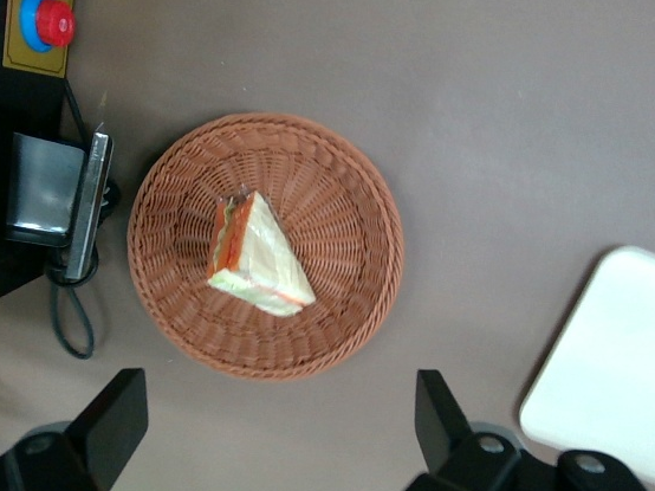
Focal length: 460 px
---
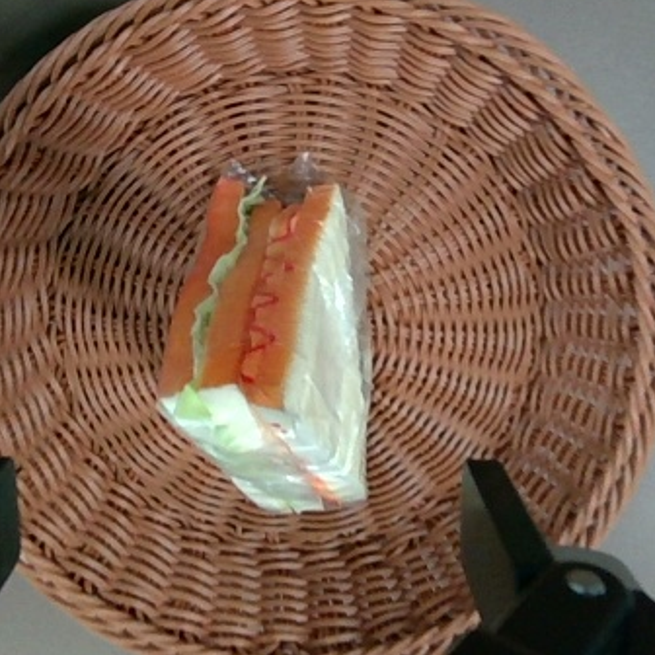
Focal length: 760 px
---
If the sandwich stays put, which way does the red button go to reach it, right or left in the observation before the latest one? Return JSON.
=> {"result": "right"}
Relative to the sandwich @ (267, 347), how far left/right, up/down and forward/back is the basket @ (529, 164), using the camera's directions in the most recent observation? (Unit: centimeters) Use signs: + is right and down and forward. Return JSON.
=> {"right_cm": 10.3, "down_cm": -6.2, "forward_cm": 8.4}
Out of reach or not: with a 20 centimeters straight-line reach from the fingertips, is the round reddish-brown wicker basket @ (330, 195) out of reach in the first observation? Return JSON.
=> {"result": true}
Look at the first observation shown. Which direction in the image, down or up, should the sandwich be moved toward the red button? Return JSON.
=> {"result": "up"}
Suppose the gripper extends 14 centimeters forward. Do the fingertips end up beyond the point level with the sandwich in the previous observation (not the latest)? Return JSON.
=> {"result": false}
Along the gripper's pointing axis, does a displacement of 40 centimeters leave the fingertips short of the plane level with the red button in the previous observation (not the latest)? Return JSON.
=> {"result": false}
